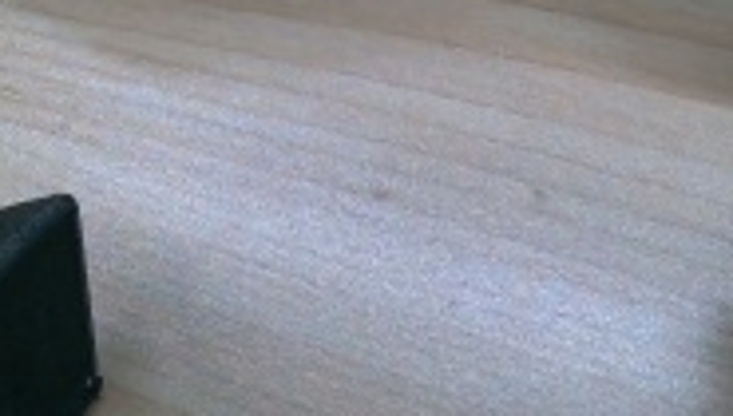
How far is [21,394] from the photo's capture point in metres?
0.075

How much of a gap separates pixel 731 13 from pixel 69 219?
95 millimetres

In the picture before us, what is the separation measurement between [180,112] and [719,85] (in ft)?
0.241

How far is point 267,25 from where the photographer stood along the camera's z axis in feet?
0.404

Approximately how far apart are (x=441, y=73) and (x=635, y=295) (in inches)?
1.56

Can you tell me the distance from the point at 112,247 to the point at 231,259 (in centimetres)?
1.5

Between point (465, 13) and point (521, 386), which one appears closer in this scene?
point (521, 386)

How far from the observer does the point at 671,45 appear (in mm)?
121

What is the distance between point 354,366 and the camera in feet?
0.328

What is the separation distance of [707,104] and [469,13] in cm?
3.5

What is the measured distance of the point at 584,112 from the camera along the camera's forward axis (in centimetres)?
11.6

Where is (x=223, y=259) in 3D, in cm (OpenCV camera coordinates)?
(-1.8, 0.6, 10.7)

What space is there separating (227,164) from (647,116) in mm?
56

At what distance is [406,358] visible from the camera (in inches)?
3.96

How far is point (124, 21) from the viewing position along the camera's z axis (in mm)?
124

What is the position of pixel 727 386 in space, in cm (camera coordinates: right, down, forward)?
(4.2, 2.1, 9.8)

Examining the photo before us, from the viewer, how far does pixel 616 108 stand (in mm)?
116

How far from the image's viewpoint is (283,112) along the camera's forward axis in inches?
4.58

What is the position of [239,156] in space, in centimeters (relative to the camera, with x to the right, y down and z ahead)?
(-1.7, -0.7, 11.3)
